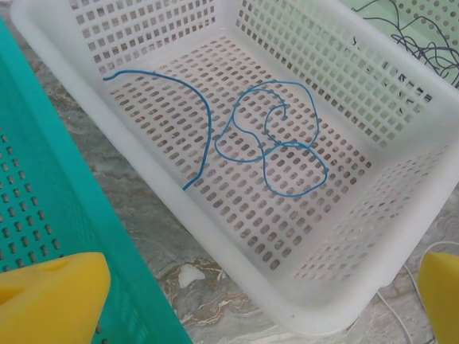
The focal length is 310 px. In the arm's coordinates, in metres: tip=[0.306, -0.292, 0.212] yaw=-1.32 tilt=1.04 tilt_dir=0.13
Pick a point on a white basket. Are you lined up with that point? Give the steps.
White basket: at (445, 113)
Where the gripper would land if it went straight down: (216, 325)
Offset right in the image ≈ 0.193 m
Offset up in the image ≈ 0.170 m
Image right, in the arm's axes = (cos(yaw), sin(yaw)) = (cos(-1.32), sin(-1.32)) = (0.248, -0.969)
Image up, in the arm's axes = (-sin(yaw), cos(yaw)) = (0.969, 0.248)
Move = offset right × image right + offset up × image up = 0.193 × (0.248, -0.969) + 0.170 × (0.969, 0.248) = (0.213, -0.145) m
Goal = tip + move = (0.306, -0.292) + (0.213, -0.145) = (0.519, -0.437) m
Distance to move = √(0.213² + (-0.145)²) = 0.258 m
Lined up (within 0.02 m)? 0.258 ≥ 0.02, so no
